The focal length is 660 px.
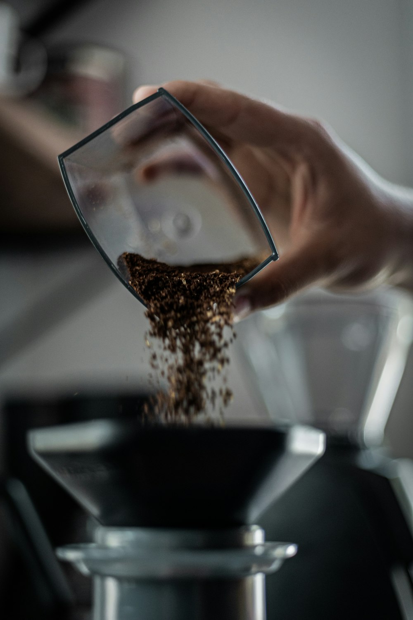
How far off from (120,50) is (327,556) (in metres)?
1.13

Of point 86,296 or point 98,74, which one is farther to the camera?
point 86,296

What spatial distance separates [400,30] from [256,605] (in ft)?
3.71

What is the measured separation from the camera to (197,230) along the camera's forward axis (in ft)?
1.68

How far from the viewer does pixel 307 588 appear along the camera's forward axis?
0.43 metres

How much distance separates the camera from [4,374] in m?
1.26

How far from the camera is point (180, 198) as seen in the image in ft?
1.81

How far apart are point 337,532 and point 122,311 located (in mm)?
872

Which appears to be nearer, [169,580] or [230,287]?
[169,580]

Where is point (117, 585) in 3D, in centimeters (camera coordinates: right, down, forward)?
(-5, 14, 34)

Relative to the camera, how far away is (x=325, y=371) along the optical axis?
815mm

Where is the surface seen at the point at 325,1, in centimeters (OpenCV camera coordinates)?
(21, -56, 120)

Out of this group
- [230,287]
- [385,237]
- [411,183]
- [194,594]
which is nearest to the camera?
[194,594]

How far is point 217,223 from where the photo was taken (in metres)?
0.52

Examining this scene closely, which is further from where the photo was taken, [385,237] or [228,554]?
[385,237]

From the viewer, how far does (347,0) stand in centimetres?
120

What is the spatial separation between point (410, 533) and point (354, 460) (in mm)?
66

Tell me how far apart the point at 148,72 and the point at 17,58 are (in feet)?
1.01

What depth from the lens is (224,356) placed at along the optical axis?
0.41 metres

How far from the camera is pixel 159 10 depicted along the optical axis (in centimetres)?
132

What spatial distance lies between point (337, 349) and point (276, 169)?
34cm

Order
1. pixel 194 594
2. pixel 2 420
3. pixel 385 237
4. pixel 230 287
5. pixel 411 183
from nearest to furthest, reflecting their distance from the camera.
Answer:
pixel 194 594, pixel 230 287, pixel 385 237, pixel 2 420, pixel 411 183

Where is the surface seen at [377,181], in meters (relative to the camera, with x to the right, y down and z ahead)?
(0.13, -0.10, 0.51)
